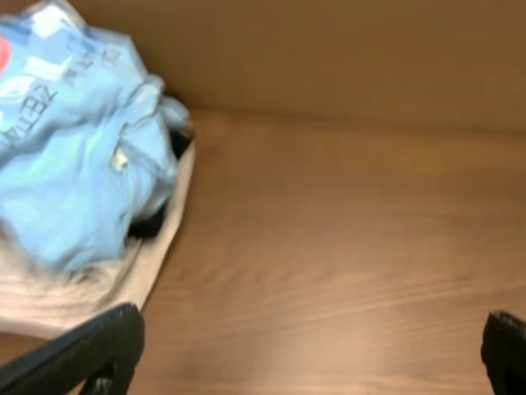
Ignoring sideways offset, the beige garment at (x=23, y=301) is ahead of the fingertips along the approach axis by 17.3 cm.
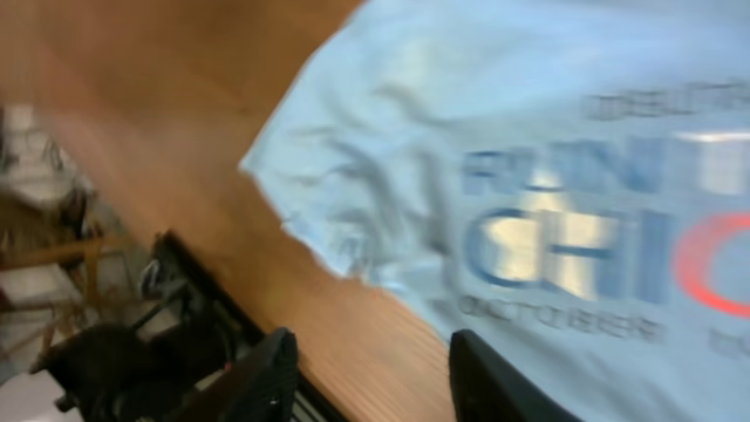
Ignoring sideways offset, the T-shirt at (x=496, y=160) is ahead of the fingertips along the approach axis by 18.0 cm.
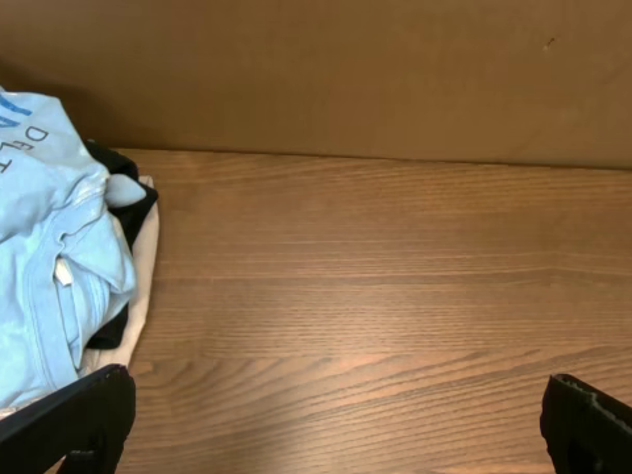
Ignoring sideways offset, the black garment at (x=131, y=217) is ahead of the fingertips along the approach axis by 31.5 cm.
